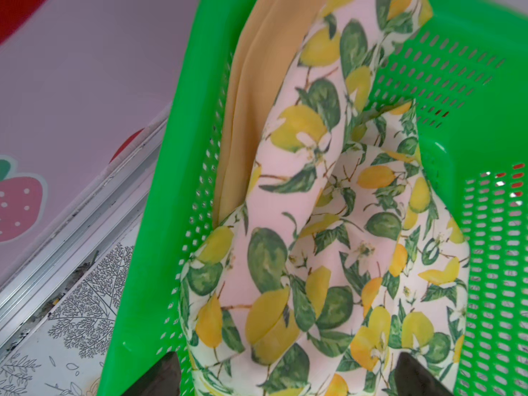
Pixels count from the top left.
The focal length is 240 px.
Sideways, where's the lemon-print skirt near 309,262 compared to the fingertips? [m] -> right by 0.011
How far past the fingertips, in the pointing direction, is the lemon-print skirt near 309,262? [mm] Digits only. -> 43
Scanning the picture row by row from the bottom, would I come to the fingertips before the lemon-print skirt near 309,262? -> yes
